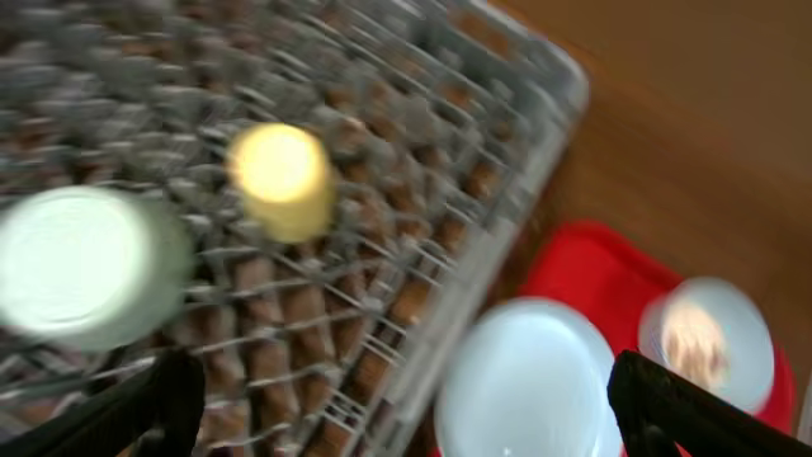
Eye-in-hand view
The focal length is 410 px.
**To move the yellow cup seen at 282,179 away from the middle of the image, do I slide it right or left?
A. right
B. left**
B.

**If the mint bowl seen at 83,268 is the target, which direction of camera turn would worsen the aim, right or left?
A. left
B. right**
B.

